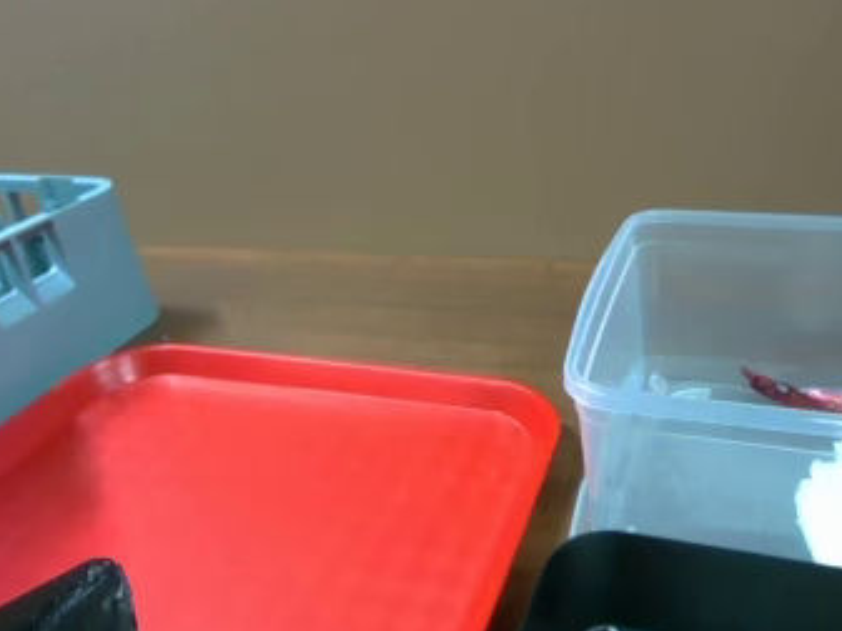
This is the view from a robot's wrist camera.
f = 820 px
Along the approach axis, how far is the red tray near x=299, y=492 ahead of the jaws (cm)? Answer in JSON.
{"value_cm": 25.0}
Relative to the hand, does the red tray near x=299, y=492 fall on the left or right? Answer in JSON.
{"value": "left"}
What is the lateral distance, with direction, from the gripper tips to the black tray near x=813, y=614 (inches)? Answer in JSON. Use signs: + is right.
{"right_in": 4.0}
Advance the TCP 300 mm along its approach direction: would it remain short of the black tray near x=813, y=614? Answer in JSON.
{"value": false}
